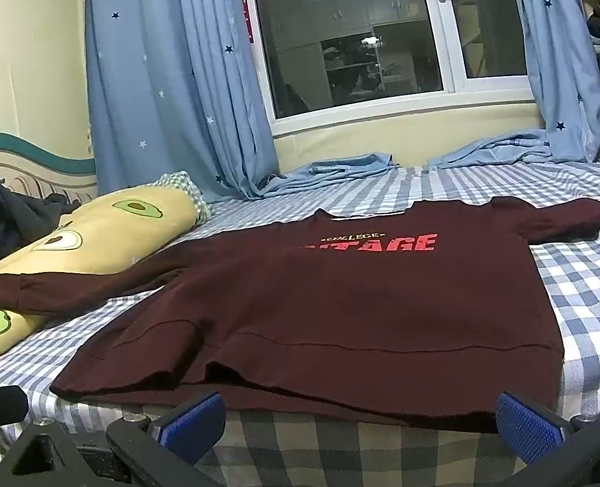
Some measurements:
How far back from the lens is point (543, 318)?
0.3 meters
How far back from the lens is point (463, 64)?
1.6 meters
How far back from the lens is point (114, 166)?
1.9 meters
How far back from the lens is point (578, 32)?
1.1 meters
How far back from the lens is point (89, 17)?
1.7 meters
How far back from the lens is point (336, 50)?
1.8 meters
Now find how far point (339, 387) is from point (463, 64).
1.7 meters
Give me the direct distance from point (89, 17) to point (578, 32).
2.2 meters
